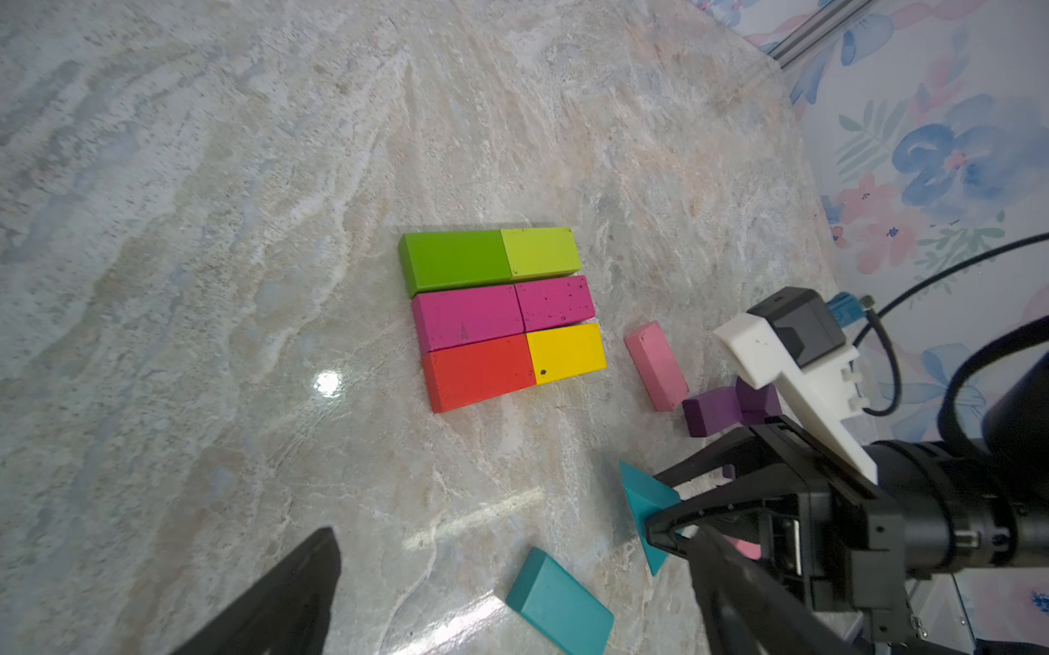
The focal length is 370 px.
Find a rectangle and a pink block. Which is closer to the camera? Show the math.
Rectangle: at (478, 371), depth ≈ 19.7 cm
Pink block: at (646, 342), depth ≈ 27.5 cm
Depths: 19.7 < 27.5
Closer: rectangle
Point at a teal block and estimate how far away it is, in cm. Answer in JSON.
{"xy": [548, 596], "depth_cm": 19.1}
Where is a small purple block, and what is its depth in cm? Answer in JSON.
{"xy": [712, 410], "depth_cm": 29.9}
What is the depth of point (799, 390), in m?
0.18
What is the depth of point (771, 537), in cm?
18.4
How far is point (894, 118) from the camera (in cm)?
54.5
